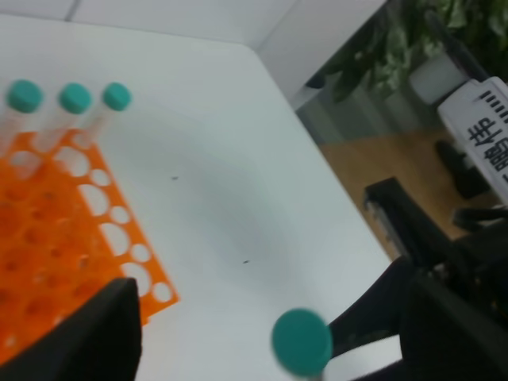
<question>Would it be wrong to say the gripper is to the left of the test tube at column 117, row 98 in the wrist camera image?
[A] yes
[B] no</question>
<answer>[A] yes</answer>
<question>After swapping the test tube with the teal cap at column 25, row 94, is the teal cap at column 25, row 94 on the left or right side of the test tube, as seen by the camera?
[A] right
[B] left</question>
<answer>[A] right</answer>
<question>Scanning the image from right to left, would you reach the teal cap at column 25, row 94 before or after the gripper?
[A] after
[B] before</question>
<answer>[A] after</answer>
